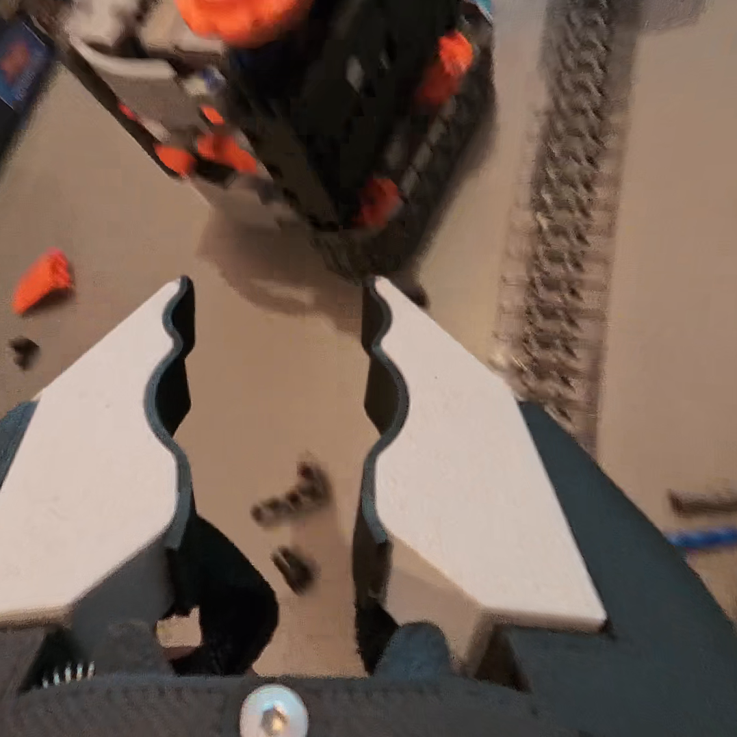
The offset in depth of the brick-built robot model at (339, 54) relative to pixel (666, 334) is -0.05 meters.
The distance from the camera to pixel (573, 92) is 0.25 meters.
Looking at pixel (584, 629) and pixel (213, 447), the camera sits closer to pixel (584, 629).
